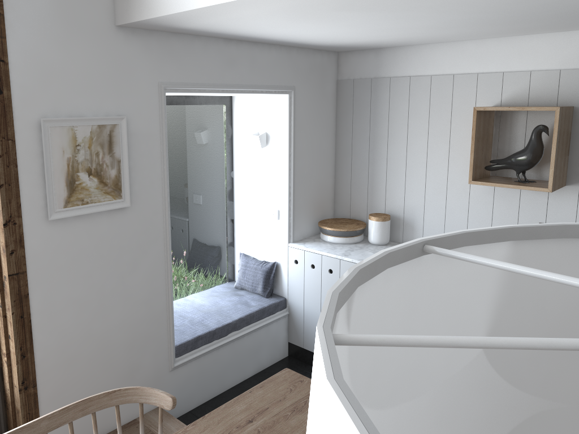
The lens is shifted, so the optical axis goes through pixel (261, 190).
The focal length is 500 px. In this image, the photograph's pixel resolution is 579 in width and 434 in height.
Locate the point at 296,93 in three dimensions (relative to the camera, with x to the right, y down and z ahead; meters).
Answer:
(0.25, -0.69, 3.54)

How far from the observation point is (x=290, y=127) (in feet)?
11.6

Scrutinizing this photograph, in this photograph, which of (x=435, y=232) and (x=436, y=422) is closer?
(x=436, y=422)

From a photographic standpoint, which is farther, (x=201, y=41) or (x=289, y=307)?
(x=289, y=307)

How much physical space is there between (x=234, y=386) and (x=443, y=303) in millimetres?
3312

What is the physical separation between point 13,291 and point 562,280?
2413 mm

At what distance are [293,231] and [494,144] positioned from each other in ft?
4.80

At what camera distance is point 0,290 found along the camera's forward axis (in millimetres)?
2298

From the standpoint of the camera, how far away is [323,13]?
85.6 inches

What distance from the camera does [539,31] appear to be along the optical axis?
2806 millimetres

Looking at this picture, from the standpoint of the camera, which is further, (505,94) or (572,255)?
(505,94)

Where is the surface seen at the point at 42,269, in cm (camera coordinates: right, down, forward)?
(-103, 37, 236)

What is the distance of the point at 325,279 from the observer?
11.4 feet

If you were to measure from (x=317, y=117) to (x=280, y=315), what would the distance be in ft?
4.92

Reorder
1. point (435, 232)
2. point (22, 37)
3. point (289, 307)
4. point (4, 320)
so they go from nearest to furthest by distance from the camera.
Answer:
point (22, 37) < point (4, 320) < point (435, 232) < point (289, 307)

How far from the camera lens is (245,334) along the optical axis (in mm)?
3433

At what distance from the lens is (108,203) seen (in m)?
2.54

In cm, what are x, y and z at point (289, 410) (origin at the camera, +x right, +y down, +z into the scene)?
(10, 74, 168)

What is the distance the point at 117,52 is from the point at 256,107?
140cm

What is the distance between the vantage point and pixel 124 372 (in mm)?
2756

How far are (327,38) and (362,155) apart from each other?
1.07 metres

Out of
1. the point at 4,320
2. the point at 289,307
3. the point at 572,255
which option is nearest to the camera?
the point at 572,255

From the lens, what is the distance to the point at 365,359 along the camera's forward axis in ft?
1.04
